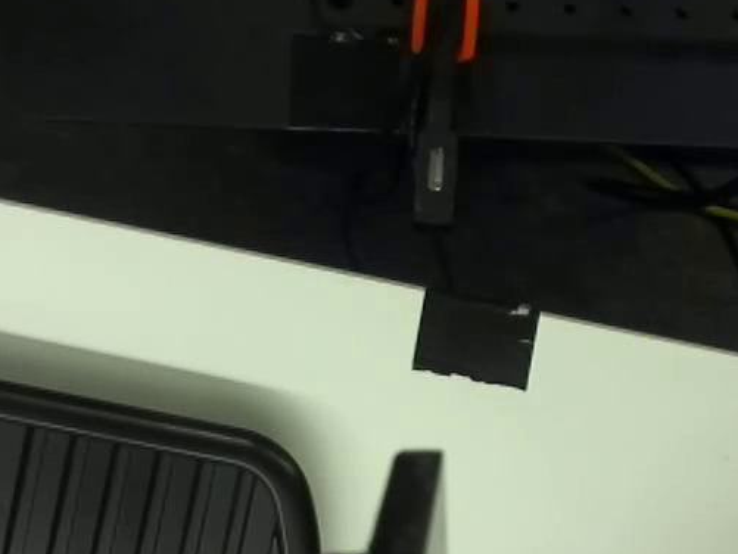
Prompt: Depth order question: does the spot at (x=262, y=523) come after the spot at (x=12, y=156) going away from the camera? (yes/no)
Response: No.

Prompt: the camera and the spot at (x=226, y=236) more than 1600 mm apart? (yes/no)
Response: No.

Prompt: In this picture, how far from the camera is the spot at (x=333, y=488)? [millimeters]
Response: About 458 mm.

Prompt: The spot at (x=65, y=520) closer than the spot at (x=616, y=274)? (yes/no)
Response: Yes.

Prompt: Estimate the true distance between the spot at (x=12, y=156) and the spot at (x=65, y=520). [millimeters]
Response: About 841 mm.

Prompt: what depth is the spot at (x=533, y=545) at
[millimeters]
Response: About 452 mm.

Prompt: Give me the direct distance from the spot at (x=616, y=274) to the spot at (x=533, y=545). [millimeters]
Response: About 793 mm.

